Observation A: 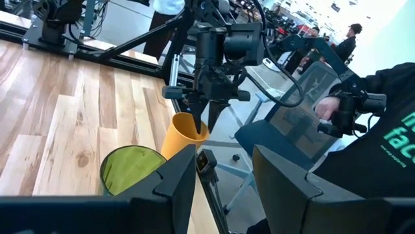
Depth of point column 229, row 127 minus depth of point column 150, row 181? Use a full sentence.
The distance from the camera to point column 229, row 127 exceeds that to point column 150, row 181 by 2536 mm.
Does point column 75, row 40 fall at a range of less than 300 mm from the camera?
no
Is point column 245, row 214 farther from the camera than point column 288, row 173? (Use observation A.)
yes
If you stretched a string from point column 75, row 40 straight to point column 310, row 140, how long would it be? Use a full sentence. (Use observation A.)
Point column 310, row 140 lies at a distance from point column 75, row 40 of about 1401 mm.
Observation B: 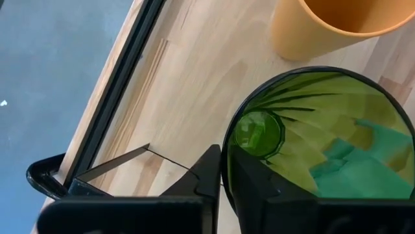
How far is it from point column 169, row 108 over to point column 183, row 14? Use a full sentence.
A string stretched from point column 169, row 108 to point column 183, row 14 would measure 130 mm.
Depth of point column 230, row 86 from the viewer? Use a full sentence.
The camera is separated from point column 230, row 86 by 283 mm.
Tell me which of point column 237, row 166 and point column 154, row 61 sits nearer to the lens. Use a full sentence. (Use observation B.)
The nearer to the camera, of point column 237, row 166 and point column 154, row 61, is point column 237, row 166.
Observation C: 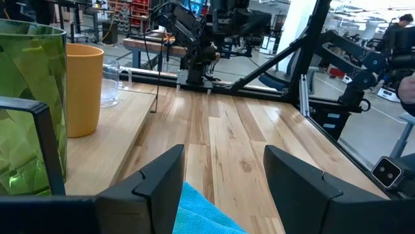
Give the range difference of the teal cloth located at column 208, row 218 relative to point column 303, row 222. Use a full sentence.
In this image, the teal cloth located at column 208, row 218 is behind point column 303, row 222 by roughly 183 mm.
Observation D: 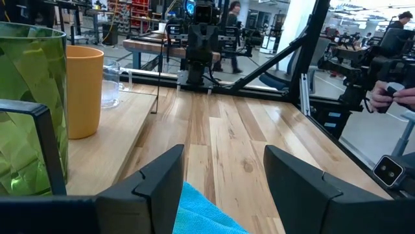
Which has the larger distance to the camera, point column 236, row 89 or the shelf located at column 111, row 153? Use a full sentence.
Comparing point column 236, row 89 with the shelf located at column 111, row 153, the object at greater depth is point column 236, row 89.
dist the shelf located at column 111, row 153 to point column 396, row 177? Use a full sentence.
The shelf located at column 111, row 153 and point column 396, row 177 sit about 465 mm from each other.
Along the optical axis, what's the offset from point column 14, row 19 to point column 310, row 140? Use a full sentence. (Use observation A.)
Relative to point column 14, row 19, point column 310, row 140 is further back by 773 mm.
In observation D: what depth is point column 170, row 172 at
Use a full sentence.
From the lens, point column 170, row 172 is about 75 mm away.
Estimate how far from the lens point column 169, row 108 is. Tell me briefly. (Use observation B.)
Point column 169, row 108 sits 293 mm from the camera.
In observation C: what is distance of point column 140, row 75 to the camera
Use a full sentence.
Looking through the camera, point column 140, row 75 is about 753 mm away.
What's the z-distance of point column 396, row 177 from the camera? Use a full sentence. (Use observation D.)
The estimated depth of point column 396, row 177 from the camera is 359 mm.
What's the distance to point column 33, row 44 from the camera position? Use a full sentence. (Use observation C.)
The camera sees point column 33, row 44 at a depth of 160 mm.
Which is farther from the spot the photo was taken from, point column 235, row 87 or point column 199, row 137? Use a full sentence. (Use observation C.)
Between point column 235, row 87 and point column 199, row 137, the greater distance from the camera belongs to point column 235, row 87.
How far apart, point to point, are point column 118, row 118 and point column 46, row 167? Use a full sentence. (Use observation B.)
The distance separating point column 118, row 118 and point column 46, row 167 is roughly 123 mm.
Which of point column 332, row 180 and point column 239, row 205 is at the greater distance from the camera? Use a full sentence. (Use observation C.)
Out of point column 332, row 180 and point column 239, row 205, the one further from the camera is point column 239, row 205.
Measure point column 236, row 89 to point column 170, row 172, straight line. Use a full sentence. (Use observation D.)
From point column 236, row 89 to point column 170, row 172 it is 708 mm.
